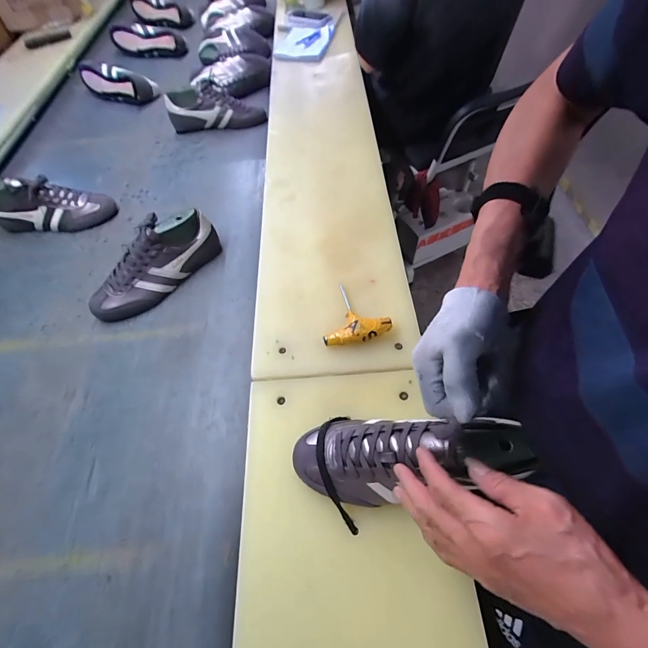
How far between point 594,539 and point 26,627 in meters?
0.63

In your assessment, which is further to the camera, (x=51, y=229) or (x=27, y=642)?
(x=51, y=229)

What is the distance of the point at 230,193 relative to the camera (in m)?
0.78

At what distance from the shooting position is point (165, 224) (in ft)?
1.97

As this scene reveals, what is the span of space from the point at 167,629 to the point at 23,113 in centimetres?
131.3

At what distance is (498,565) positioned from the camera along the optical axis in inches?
9.03

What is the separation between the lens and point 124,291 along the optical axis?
607 mm

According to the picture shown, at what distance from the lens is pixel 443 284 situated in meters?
1.42

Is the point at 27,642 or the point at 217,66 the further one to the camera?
the point at 217,66

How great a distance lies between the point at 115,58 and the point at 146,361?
1292 mm

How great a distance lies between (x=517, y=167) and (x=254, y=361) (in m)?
0.40

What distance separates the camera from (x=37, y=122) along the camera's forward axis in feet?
3.13

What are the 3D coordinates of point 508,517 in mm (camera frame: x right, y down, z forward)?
(134, 140, 234)

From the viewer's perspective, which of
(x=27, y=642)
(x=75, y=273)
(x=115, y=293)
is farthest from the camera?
(x=75, y=273)

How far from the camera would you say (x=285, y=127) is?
828 millimetres

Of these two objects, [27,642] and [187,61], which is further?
[187,61]

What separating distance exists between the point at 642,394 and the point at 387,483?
0.828 feet

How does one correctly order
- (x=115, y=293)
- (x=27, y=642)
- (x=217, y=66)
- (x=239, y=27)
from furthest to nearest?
(x=239, y=27), (x=217, y=66), (x=115, y=293), (x=27, y=642)

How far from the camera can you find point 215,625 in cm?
39.3

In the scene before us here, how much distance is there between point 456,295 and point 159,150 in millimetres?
904

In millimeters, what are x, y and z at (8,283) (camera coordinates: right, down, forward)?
(-658, -84, 676)

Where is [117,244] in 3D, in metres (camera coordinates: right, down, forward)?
(-0.462, -0.176, 0.723)

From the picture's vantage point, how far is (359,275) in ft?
1.94
